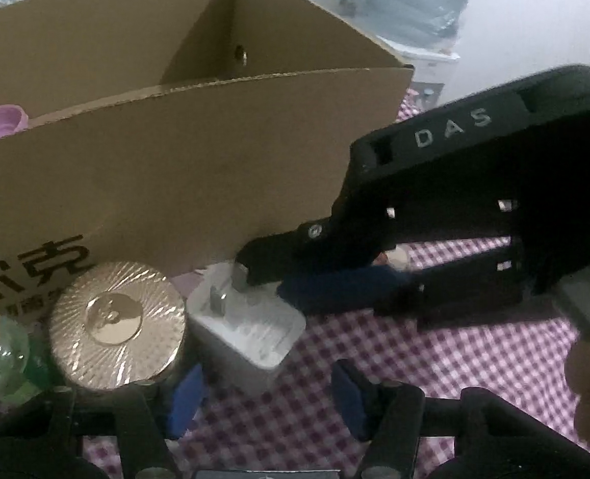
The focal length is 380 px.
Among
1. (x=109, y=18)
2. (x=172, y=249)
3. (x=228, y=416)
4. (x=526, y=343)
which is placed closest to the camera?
(x=228, y=416)

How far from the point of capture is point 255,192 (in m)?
0.170

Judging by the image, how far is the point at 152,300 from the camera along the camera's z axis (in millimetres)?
134

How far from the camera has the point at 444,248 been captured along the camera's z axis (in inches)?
9.40

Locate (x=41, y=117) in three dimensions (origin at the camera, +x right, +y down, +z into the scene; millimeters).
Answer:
(-211, -110, 260)

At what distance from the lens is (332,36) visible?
0.190 m

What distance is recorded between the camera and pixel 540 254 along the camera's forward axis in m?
0.091

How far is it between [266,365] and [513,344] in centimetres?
16.3

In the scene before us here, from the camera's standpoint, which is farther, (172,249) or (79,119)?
(172,249)

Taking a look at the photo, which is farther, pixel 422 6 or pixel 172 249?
pixel 422 6

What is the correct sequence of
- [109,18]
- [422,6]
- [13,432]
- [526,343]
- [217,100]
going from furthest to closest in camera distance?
[422,6] > [109,18] > [526,343] > [217,100] > [13,432]

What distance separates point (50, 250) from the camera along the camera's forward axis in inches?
5.12

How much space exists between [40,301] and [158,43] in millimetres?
234

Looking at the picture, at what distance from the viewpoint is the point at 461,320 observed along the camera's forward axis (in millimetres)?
137

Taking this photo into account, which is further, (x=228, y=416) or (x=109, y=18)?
(x=109, y=18)

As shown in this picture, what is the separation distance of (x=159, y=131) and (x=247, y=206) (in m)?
0.064

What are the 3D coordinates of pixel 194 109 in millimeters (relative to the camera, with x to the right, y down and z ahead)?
(-33, -44, 120)

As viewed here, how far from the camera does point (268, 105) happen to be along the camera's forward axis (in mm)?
135

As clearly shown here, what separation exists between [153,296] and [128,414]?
0.207 feet

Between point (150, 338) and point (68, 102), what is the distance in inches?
9.95

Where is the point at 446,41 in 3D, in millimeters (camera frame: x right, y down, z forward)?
(395, -518, 837)

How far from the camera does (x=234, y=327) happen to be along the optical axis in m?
0.131

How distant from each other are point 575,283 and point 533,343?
150mm
